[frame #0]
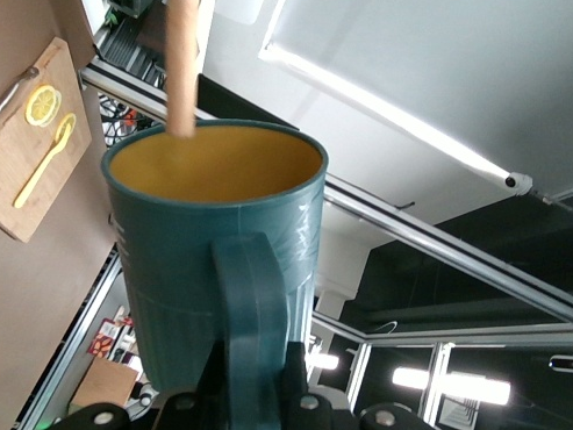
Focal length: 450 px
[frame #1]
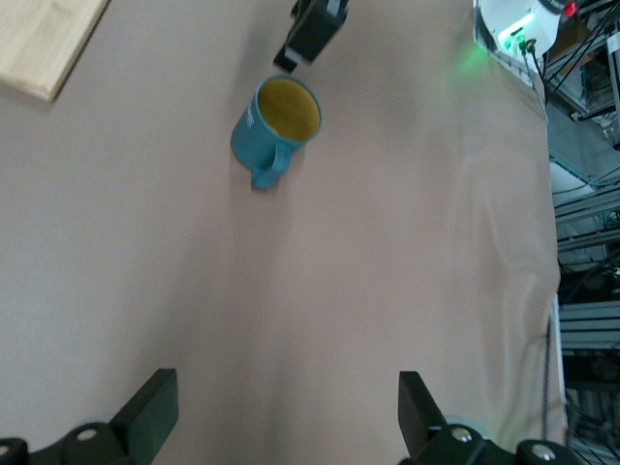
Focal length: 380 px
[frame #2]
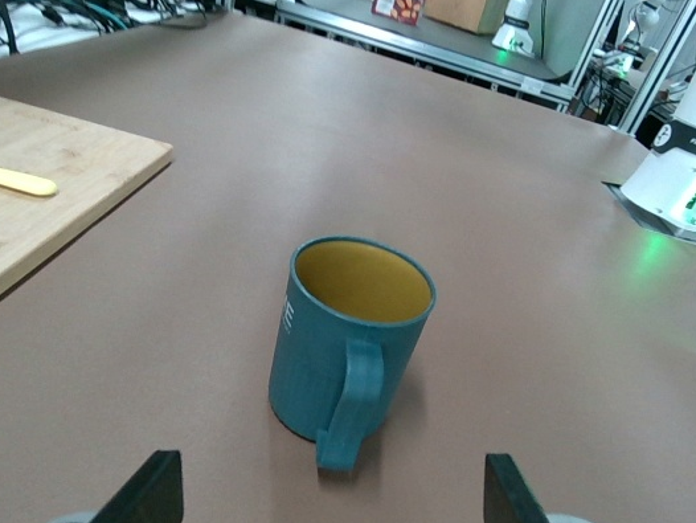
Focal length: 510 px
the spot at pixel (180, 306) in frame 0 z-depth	147 mm.
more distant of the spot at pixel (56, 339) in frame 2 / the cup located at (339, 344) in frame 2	The spot at pixel (56, 339) in frame 2.
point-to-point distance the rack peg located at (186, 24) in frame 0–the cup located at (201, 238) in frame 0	70 mm.
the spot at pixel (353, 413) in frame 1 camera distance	465 mm.
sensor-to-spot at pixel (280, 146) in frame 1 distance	408 mm.
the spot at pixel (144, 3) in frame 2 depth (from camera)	1194 mm.
